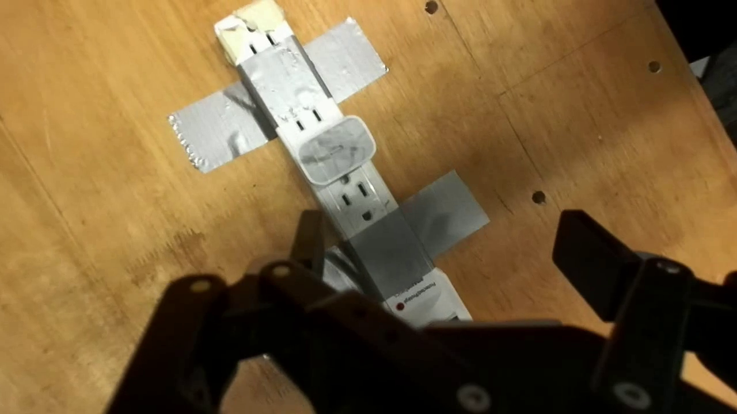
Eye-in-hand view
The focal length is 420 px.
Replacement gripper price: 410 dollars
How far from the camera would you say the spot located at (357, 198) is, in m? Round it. 0.28 m.
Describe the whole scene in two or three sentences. A white power strip lies on a worn wooden surface, held down by strips of silver-grey tape. A rounded white object with a grey patch on top sits over part of the strip. Dark gripper parts fill the bottom and right of the view, and there are a few small holes in the wood.
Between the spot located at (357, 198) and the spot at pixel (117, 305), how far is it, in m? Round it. 0.18 m.
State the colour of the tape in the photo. Silver-grey
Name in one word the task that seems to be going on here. Plugging
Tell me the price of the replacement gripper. The replacement gripper costs 410 dollars.
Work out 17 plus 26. 43
